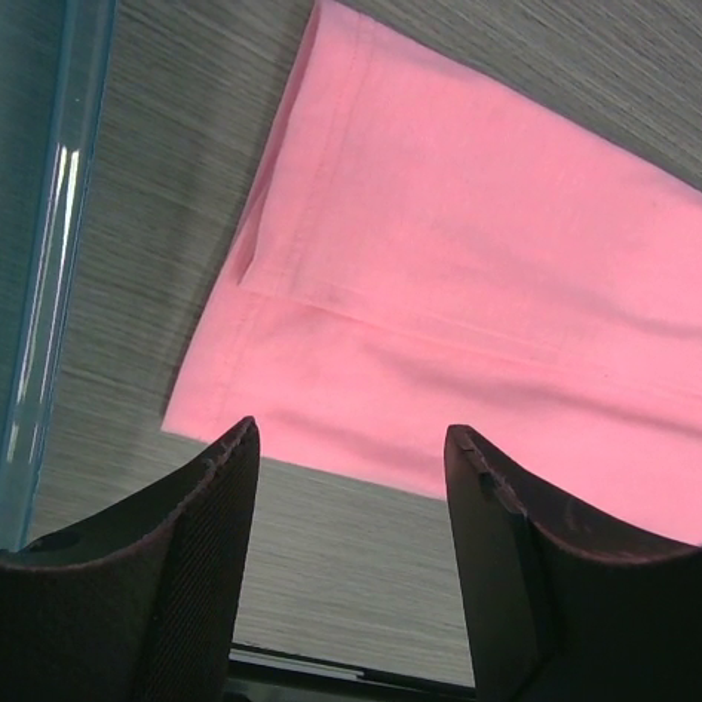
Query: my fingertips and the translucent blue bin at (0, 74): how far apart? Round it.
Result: 18 centimeters
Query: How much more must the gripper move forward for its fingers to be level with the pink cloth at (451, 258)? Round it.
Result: 13 centimeters
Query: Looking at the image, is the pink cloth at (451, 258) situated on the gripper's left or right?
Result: right
